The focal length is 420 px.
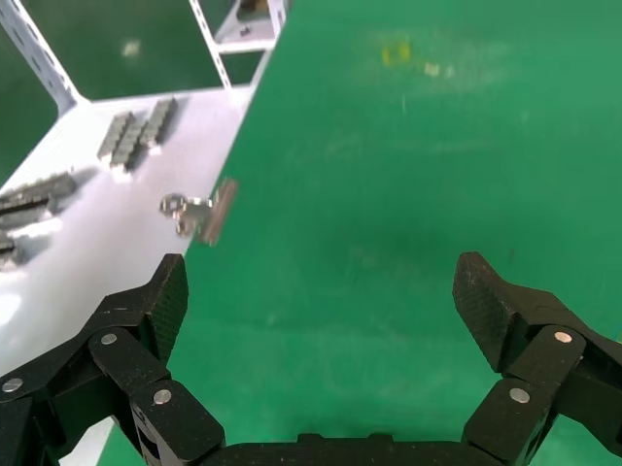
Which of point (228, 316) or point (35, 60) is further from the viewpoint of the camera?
point (35, 60)

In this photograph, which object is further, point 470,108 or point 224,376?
point 470,108

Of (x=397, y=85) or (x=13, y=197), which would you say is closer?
(x=397, y=85)

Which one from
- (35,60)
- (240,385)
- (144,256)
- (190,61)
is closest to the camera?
(240,385)

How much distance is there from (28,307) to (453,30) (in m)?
0.603

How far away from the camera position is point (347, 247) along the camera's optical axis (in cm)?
33.3

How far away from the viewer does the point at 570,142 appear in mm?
362

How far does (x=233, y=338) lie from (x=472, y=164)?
24.3 centimetres

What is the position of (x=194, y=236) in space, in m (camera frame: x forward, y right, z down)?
(0.366, -0.102, 0.003)

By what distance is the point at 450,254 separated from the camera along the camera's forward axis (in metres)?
0.313

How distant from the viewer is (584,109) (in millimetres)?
383

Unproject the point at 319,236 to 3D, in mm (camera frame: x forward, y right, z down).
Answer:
(345, 6, 3)

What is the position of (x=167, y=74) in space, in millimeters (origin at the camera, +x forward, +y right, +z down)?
(2283, -788, -872)

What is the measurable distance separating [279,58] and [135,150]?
0.282m

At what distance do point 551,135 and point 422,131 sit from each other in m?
0.107

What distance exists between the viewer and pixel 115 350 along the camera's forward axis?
0.327 ft

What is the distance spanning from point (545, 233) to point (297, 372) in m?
0.202

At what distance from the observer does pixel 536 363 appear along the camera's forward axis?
3.82 inches

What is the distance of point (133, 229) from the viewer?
1.797ft

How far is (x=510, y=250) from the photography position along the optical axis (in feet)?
1.008

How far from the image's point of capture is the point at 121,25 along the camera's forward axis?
2.584m

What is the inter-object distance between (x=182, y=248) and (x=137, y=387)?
1.435 feet

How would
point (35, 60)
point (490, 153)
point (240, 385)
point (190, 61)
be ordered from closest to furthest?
point (240, 385)
point (490, 153)
point (35, 60)
point (190, 61)
